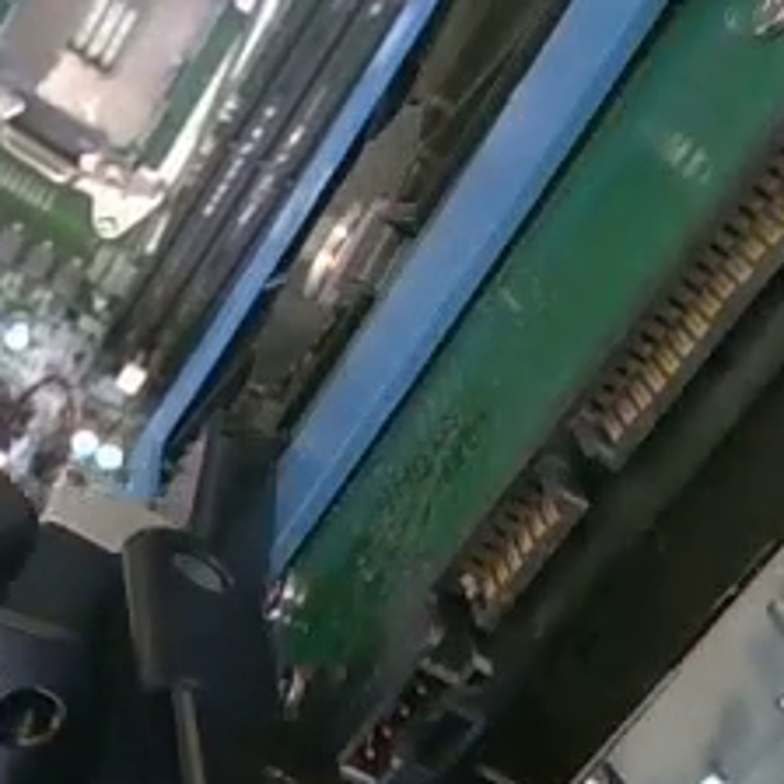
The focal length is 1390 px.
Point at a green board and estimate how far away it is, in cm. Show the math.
Position in the image: (691, 117)
Edges: (314, 668), (751, 29)
Span in pixels = sqrt((751 - 314)**2 + (668 - 29)**2) = 774 px
True span ~ 6.3 cm
Depth = focal length * true span / span in pixels = 1390 * 6.3 / 774 = 11.3 cm
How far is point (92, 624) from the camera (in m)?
0.11
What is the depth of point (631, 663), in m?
0.11
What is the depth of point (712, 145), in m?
0.10
